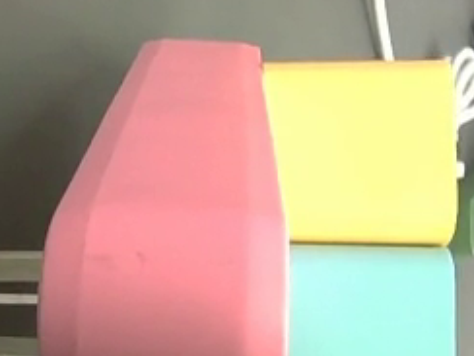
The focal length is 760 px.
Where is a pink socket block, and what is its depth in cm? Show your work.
Position in the image: (164, 275)
Edge pixels: (41, 351), (286, 351)
Apparent size = 286 − 41 = 245 px
Physical size ≈ 3.1 cm
Depth = focal length × physical size ÷ apparent size = 760 × 3.1 ÷ 245 = 9.6 cm
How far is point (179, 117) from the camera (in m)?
0.123
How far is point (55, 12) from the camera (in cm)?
20.1
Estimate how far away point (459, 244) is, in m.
0.573
